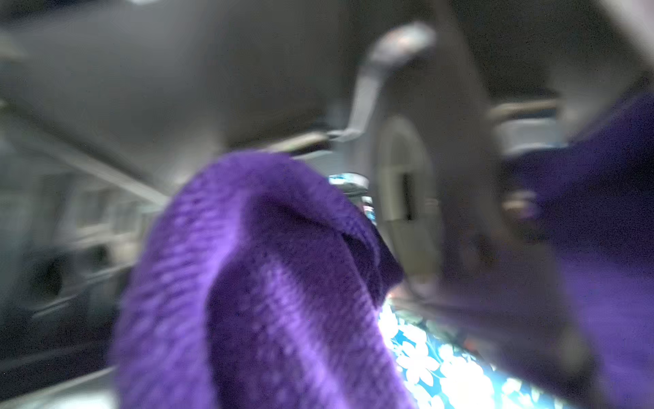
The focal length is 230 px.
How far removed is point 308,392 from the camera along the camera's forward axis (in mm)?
49

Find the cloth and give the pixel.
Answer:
(265, 283)

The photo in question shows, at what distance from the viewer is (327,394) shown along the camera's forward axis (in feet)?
0.17

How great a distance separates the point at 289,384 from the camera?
4.9 centimetres
